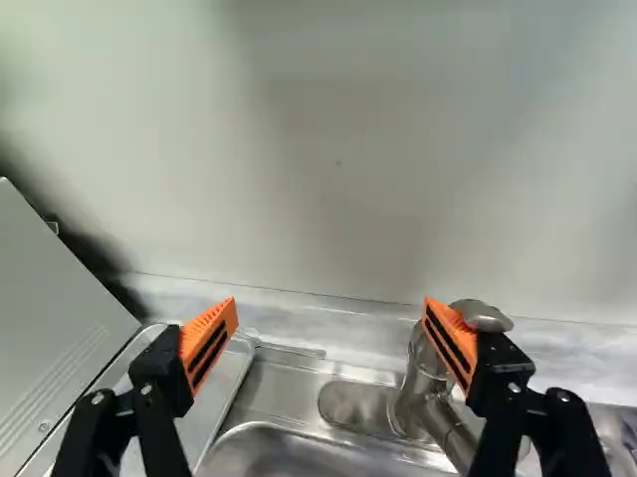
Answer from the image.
The distance from the camera to pixel (145, 22) is 188 millimetres.
Depth comparison of pixel (154, 298) and pixel (164, 116): the farther is pixel (154, 298).
From the viewpoint of this photo, pixel (295, 207) is 275 millimetres away.
From the camera's viewpoint, the closer of pixel (279, 112) and pixel (336, 292) is pixel (279, 112).
The distance from the camera to pixel (339, 367) comes out to 378 millimetres.
